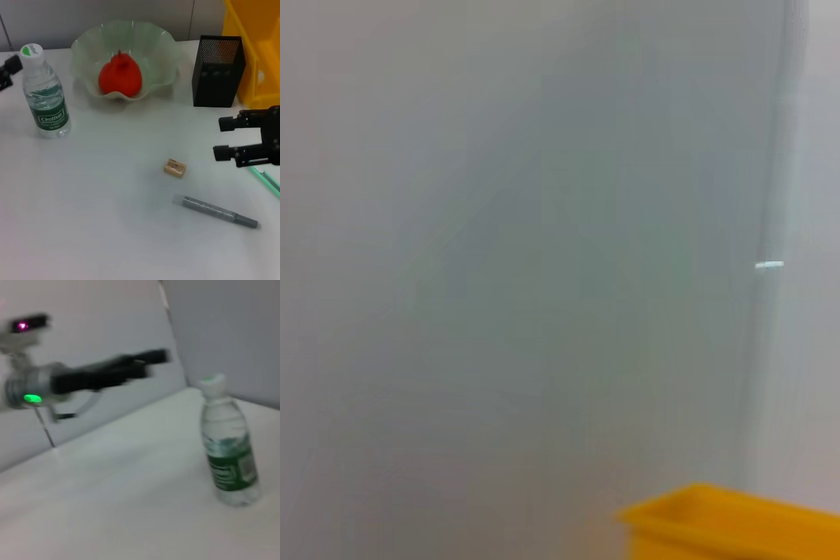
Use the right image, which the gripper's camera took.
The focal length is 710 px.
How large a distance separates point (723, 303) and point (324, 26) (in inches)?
21.27

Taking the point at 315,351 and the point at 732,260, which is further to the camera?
the point at 732,260

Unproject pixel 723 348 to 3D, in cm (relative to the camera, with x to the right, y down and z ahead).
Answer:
(18.6, 7.8, 81.7)

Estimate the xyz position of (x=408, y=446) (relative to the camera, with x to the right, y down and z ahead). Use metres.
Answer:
(-0.104, 0.114, 0.485)

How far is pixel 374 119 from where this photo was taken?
445 millimetres

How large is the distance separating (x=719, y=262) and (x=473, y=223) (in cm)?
36.9

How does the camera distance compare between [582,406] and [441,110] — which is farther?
[582,406]

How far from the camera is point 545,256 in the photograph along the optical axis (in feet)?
1.893

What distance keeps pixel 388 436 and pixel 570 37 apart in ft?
1.133

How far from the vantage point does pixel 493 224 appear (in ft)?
1.744

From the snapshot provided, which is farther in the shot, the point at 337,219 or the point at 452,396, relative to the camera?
the point at 452,396

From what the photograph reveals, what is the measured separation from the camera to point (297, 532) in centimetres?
42.6

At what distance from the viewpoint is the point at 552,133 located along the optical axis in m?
0.574

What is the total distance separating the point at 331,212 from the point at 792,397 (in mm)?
669

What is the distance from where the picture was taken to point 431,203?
0.485m

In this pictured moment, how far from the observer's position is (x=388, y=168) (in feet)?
1.497

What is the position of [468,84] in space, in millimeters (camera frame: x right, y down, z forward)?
(-65, -138, 502)

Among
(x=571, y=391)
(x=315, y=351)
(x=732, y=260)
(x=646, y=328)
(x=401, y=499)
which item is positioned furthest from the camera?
(x=732, y=260)

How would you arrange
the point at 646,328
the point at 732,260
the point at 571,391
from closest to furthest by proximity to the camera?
the point at 571,391
the point at 646,328
the point at 732,260

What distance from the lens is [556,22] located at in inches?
22.38

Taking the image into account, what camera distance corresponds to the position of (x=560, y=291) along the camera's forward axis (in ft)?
1.953

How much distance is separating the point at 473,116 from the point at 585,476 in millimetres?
332

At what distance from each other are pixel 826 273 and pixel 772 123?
0.196 metres
